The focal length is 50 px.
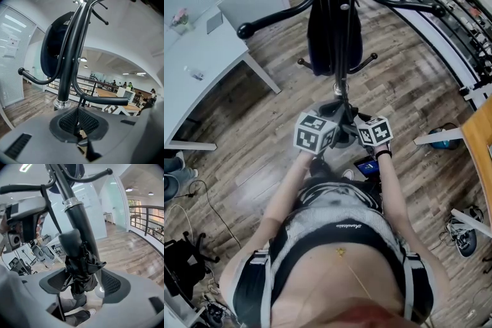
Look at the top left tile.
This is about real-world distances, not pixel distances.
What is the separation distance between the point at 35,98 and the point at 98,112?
78.20 inches

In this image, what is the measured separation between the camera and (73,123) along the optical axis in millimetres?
80

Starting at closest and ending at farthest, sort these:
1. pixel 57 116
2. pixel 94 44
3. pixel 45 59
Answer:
pixel 57 116, pixel 45 59, pixel 94 44

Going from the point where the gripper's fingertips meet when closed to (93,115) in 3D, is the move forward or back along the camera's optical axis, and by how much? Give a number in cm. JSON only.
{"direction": "back", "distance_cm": 4.2}

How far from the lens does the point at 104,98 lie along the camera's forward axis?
0.079 m

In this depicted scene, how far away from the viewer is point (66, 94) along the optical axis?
0.122m

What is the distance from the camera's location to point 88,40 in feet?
4.742

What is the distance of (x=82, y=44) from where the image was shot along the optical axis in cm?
9.8

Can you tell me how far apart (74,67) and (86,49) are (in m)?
2.019

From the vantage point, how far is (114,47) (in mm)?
1369

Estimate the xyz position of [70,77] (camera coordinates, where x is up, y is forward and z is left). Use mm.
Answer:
(10, 112, 27)

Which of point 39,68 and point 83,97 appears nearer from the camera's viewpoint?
point 83,97

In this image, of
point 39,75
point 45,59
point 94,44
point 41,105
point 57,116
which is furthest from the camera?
point 39,75

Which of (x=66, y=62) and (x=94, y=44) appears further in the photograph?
(x=94, y=44)

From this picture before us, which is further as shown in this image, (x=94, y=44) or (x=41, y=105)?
(x=94, y=44)

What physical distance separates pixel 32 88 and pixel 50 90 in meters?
0.959

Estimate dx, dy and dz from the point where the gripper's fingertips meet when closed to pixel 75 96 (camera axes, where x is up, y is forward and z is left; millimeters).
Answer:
(-554, 1821, 247)

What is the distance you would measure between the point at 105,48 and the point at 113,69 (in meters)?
3.883

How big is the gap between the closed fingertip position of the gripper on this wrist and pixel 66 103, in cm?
4.2

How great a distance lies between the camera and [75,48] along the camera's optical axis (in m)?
0.097

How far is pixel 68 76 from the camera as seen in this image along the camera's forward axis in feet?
0.357

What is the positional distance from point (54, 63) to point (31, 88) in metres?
2.748

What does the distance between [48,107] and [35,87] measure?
1.560 meters

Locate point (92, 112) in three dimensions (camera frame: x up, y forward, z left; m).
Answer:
(-0.053, 0.075, -0.020)

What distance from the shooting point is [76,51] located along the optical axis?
3.85 inches

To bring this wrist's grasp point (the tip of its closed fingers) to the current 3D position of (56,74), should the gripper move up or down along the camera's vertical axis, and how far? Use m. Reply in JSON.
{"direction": "up", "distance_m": 0.072}

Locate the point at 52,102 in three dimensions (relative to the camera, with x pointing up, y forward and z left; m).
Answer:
(-0.685, 1.339, 0.968)
